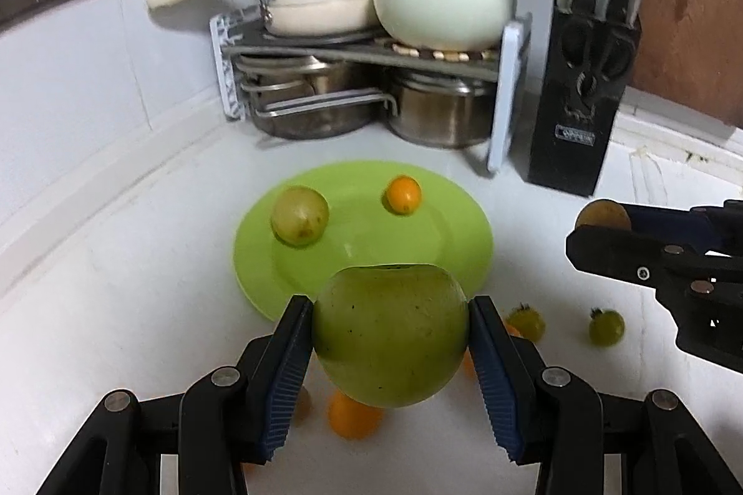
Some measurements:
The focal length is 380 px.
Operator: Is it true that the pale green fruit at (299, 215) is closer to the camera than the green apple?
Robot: no
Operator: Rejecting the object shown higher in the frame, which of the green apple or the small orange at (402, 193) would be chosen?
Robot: the green apple
